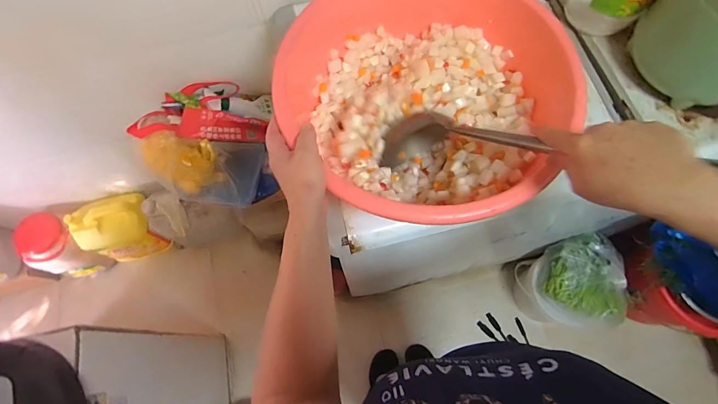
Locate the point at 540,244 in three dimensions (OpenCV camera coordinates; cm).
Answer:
(67.4, 15.8, 139.2)

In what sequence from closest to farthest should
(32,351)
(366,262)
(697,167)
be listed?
1. (697,167)
2. (32,351)
3. (366,262)

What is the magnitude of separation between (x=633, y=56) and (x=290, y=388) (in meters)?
0.79

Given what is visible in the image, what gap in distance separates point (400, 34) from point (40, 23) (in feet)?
2.78

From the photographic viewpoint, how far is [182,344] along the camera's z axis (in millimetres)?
1055

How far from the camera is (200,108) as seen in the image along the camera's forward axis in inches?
36.16

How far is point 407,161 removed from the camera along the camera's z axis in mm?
633

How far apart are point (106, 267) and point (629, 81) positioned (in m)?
1.84

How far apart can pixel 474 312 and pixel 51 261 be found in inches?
63.97

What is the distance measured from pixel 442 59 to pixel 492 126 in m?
0.14

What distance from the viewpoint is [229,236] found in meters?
1.55

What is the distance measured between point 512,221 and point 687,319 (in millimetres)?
614

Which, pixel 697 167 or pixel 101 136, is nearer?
pixel 697 167

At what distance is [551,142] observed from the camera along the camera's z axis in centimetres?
40.9

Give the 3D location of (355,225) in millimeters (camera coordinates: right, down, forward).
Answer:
(-5, 38, 610)

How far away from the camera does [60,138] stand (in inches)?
47.03

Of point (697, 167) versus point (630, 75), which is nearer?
point (697, 167)

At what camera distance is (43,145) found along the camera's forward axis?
3.955 feet

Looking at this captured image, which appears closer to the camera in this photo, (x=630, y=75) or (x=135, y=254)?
(x=630, y=75)

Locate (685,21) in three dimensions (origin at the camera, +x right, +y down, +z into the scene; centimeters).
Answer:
(49.9, -27.5, 57.1)

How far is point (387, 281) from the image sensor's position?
147.8 centimetres

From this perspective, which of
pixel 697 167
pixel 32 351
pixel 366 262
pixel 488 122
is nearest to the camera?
pixel 697 167

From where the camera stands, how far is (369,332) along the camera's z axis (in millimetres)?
1554
